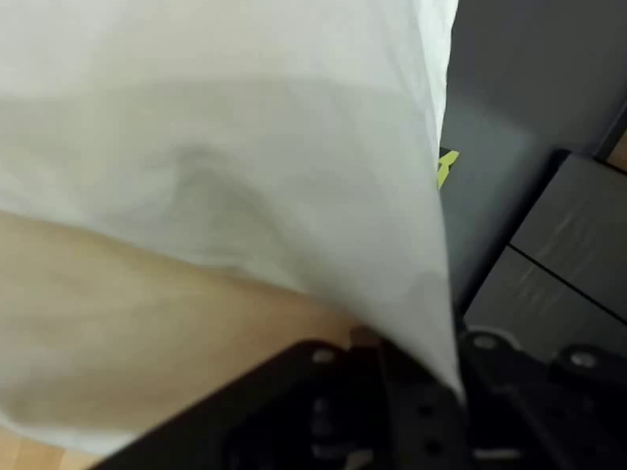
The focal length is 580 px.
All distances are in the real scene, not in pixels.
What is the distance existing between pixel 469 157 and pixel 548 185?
18.23 inches

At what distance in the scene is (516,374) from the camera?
0.112 meters

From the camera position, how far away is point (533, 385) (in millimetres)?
104

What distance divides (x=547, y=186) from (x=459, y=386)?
2114mm

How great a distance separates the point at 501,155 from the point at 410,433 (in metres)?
1.864

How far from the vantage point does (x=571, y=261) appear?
1943mm

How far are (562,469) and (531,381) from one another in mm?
26

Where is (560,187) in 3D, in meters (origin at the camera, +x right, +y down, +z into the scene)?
(0.852, -0.162, 2.021)

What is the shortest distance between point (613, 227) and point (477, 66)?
0.731 m

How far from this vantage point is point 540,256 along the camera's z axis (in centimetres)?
202.3

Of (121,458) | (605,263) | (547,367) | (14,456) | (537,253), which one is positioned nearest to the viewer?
(121,458)

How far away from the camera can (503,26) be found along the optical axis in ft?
5.136

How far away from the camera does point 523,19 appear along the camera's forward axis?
5.230ft

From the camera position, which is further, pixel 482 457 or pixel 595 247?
pixel 595 247

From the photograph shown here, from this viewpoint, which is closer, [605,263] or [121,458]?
[121,458]

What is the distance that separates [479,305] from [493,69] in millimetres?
906

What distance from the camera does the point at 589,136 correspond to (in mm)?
2057

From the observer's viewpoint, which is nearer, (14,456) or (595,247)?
(14,456)

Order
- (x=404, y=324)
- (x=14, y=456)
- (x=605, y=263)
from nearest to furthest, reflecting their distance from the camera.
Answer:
(x=404, y=324)
(x=14, y=456)
(x=605, y=263)

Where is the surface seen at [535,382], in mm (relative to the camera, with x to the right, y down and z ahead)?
(40, 27, 105)

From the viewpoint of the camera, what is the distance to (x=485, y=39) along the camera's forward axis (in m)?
1.555

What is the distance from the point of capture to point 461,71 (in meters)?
1.563

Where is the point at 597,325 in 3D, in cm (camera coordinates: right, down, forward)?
(90.0, 28.6, 184.0)
